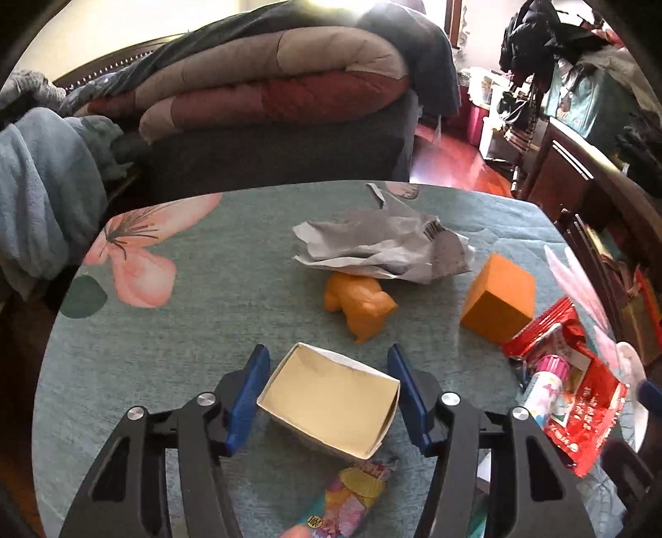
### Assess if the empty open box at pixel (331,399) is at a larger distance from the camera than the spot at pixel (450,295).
No.

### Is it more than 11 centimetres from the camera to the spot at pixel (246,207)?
Yes.

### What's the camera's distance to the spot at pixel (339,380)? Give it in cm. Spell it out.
Ten centimetres.

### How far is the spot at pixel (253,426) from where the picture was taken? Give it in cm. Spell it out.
Ten centimetres.

